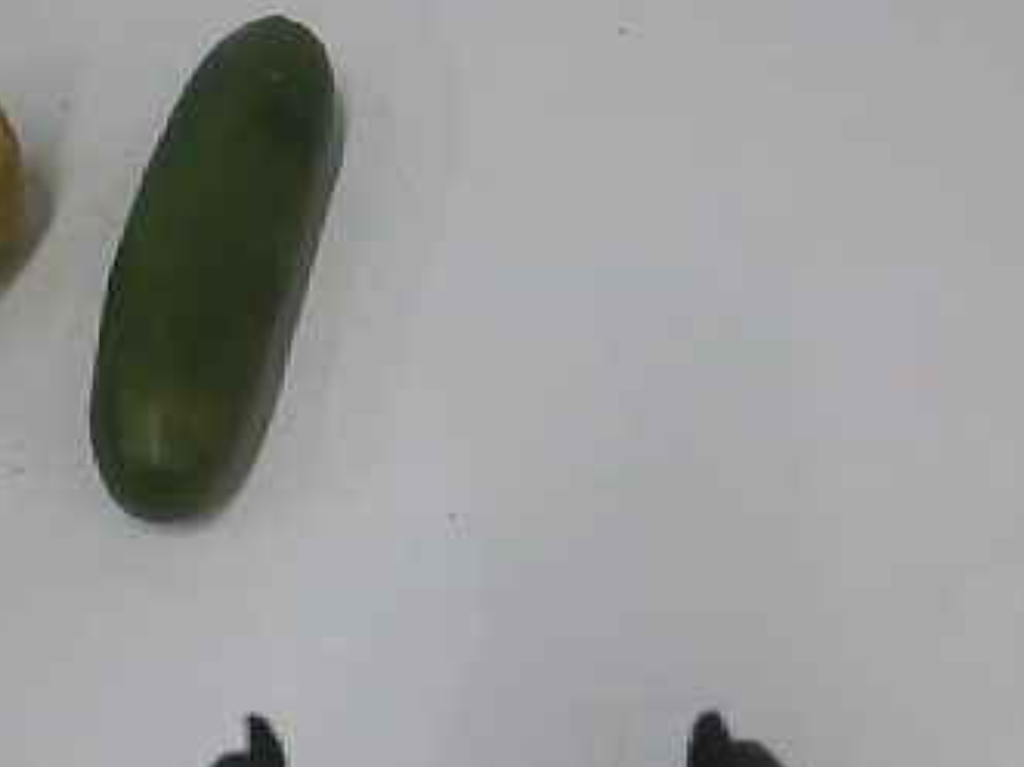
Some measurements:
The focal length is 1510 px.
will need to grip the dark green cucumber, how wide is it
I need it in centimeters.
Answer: ~5.2 cm.
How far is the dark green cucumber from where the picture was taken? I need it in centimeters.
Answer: ~39.5 cm.
